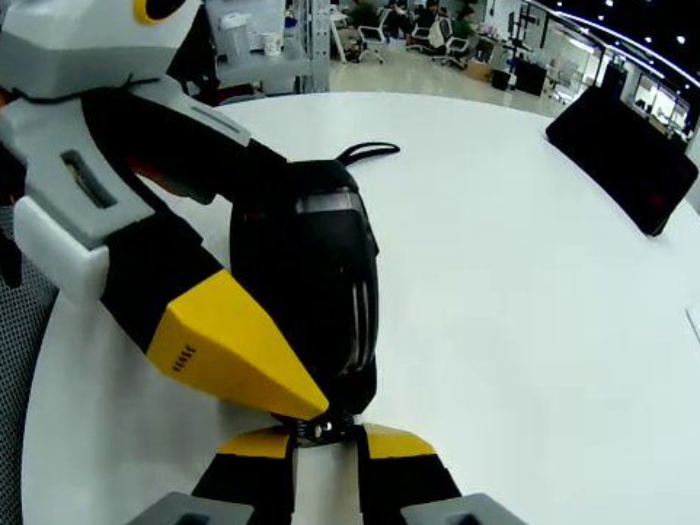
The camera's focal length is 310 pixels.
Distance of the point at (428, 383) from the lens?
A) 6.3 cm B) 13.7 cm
B)
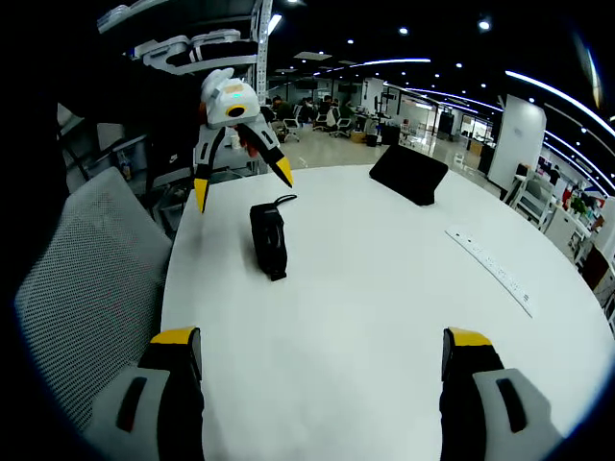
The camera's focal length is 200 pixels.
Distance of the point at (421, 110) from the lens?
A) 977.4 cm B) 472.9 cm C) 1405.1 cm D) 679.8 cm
B)
